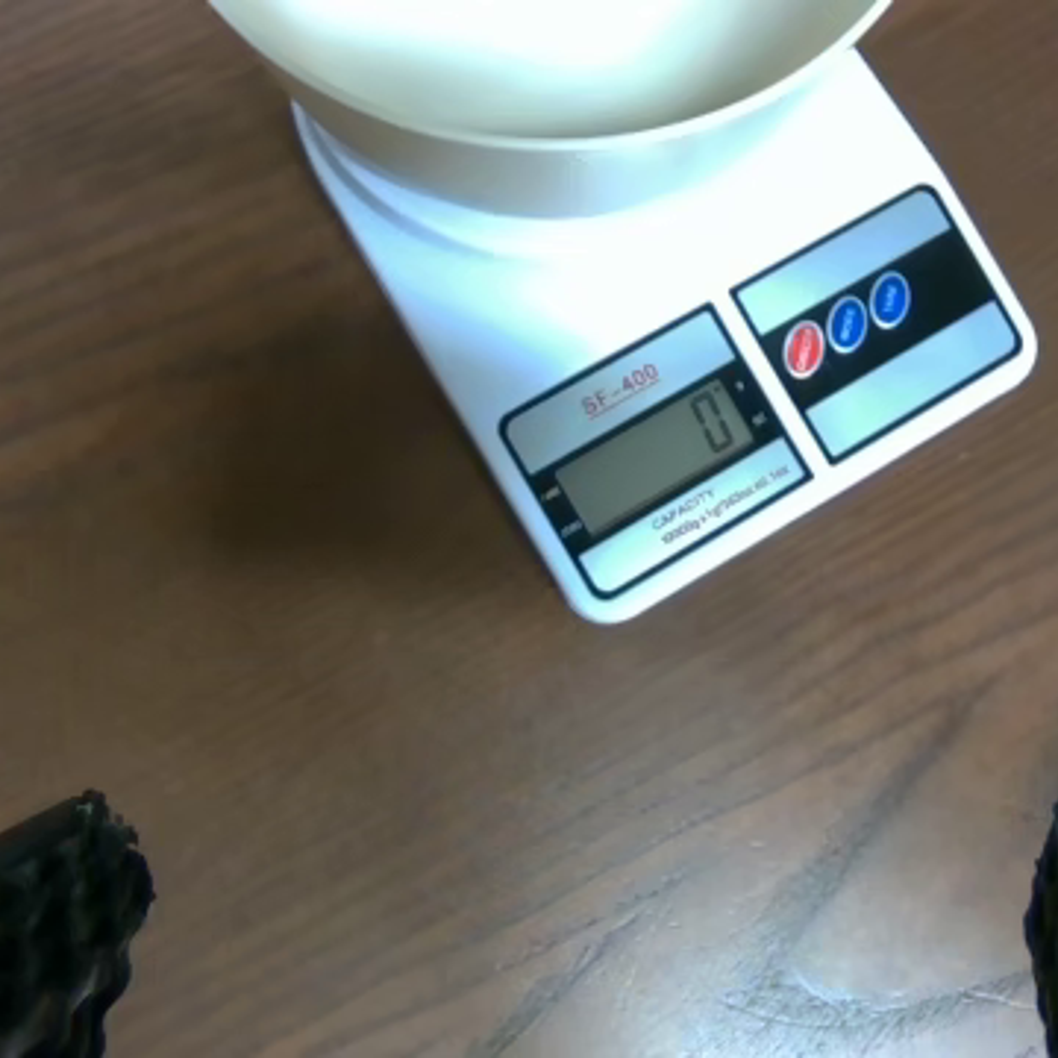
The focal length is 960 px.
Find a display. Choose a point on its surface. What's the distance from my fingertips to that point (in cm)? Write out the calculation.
Where the fingertips would meet: pixel (586, 868), depth ≈ 9.5 cm
Display: pixel (695, 430), depth ≈ 25.4 cm
Ahead = object depth - fingertip depth = 25.4 - 9.5 = 15.9 cm
Right of the fingertips ≈ 2.7 cm
Down from the fingertips ≈ -6.0 cm
Straight-line distance = √(ahead² + right² + down²) = √(15.9² + 2.7² + (-6.0)²) = 17.2 cm
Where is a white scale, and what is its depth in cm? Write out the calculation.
Location: (700, 351)
Opposite edges: (441, 381), (900, 112)
Size in pixels = √((900 - 441)² + (381 - 112)²) = 532 px
Physical size ≈ 15.1 cm
Depth = focal length · physical size / size in pixels = 960 · 15.1 / 532 = 27.2 cm
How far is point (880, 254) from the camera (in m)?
0.264
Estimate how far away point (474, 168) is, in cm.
18.9
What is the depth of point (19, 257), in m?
0.274
